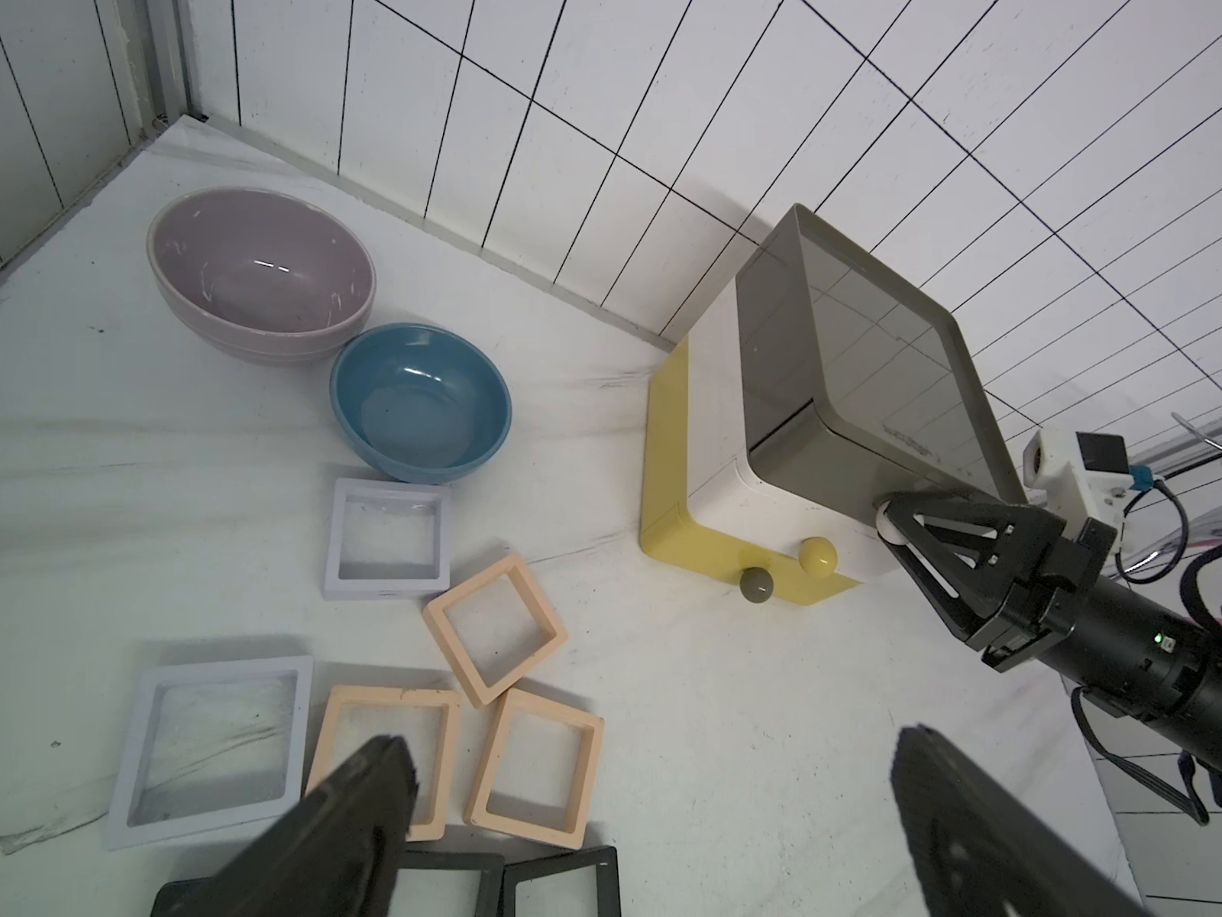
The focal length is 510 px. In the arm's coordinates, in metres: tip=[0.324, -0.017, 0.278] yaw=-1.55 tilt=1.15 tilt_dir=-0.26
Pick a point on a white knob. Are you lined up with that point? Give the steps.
White knob: at (893, 536)
Going straight down, the gripper lands at: (385, 807)
Offset right in the picture ≈ 0.239 m
Offset up in the picture ≈ 0.136 m
Picture right, in the arm's axes = (cos(yaw), sin(yaw)) = (cos(-1.55), sin(-1.55)) = (0.021, -1.000)
Picture up, in the arm's axes = (-sin(yaw), cos(yaw)) = (1.000, 0.021)
Move = offset right * picture right + offset up * picture up = 0.239 * (0.021, -1.000) + 0.136 * (1.000, 0.021) = (0.141, -0.236) m
New position = tip + move = (0.324, -0.017) + (0.141, -0.236) = (0.465, -0.253) m
Length of the move = sqrt(0.141^2 + (-0.236)^2) = 0.275 m
Lined up (within 0.02 m)? 0.275 >= 0.02, so no
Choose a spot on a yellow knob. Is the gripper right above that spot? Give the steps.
Yellow knob: at (819, 557)
Going straight down, the gripper lands at: (385, 807)
Offset right in the picture ≈ 0.245 m
Offset up in the picture ≈ 0.149 m
Picture right, in the arm's axes = (cos(yaw), sin(yaw)) = (cos(-1.55), sin(-1.55)) = (0.021, -1.000)
Picture up, in the arm's axes = (-sin(yaw), cos(yaw)) = (1.000, 0.021)
Move = offset right * picture right + offset up * picture up = 0.245 * (0.021, -1.000) + 0.149 * (1.000, 0.021) = (0.154, -0.242) m
New position = tip + move = (0.324, -0.017) + (0.154, -0.242) = (0.478, -0.259) m
Length of the move = sqrt(0.154^2 + (-0.242)^2) = 0.287 m
Lined up (within 0.02 m)? 0.287 >= 0.02, so no
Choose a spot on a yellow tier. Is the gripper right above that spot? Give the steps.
Yellow tier: at (666, 476)
Going straight down, the gripper lands at: (385, 807)
Offset right in the picture ≈ 0.159 m
Offset up in the picture ≈ 0.225 m
Picture right, in the arm's axes = (cos(yaw), sin(yaw)) = (cos(-1.55), sin(-1.55)) = (0.021, -1.000)
Picture up, in the arm's axes = (-sin(yaw), cos(yaw)) = (1.000, 0.021)
Move = offset right * picture right + offset up * picture up = 0.159 * (0.021, -1.000) + 0.225 * (1.000, 0.021) = (0.228, -0.154) m
New position = tip + move = (0.324, -0.017) + (0.228, -0.154) = (0.552, -0.171) m
Length of the move = sqrt(0.228^2 + (-0.154)^2) = 0.275 m
Lined up (within 0.02 m)? 0.275 >= 0.02, so no
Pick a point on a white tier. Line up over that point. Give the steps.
White tier: at (713, 414)
Going straight down, the gripper lands at: (385, 807)
Offset right in the picture ≈ 0.157 m
Offset up in the picture ≈ 0.240 m
Picture right, in the arm's axes = (cos(yaw), sin(yaw)) = (cos(-1.55), sin(-1.55)) = (0.021, -1.000)
Picture up, in the arm's axes = (-sin(yaw), cos(yaw)) = (1.000, 0.021)
Move = offset right * picture right + offset up * picture up = 0.157 * (0.021, -1.000) + 0.240 * (1.000, 0.021) = (0.243, -0.152) m
New position = tip + move = (0.324, -0.017) + (0.243, -0.152) = (0.567, -0.169) m
Length of the move = sqrt(0.243^2 + (-0.152)^2) = 0.287 m
Lined up to begin with (within 0.02 m)? 0.287 >= 0.02, so no
